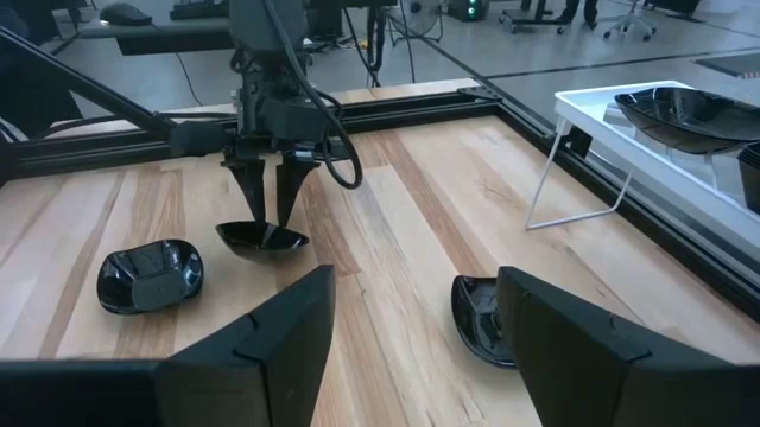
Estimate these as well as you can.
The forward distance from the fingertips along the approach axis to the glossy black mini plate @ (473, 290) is 200 mm.
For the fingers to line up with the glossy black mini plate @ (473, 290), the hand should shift 71 mm right.
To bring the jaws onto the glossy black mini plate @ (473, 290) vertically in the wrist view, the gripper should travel 125 mm down.
